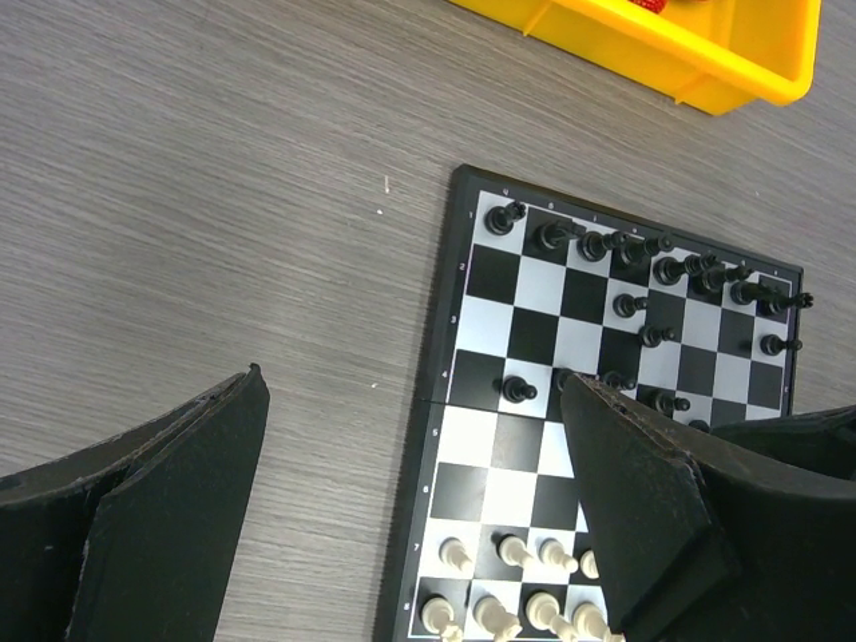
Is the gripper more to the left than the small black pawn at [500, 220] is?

yes

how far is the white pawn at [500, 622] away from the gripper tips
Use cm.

About 19 centimeters.

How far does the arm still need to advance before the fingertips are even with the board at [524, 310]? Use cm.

Something like 12 centimeters.

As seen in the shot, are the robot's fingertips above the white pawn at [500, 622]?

Yes.

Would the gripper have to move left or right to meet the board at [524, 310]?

Pretty sure it's right.

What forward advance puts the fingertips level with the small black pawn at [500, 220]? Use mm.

That'd be 158 millimeters.

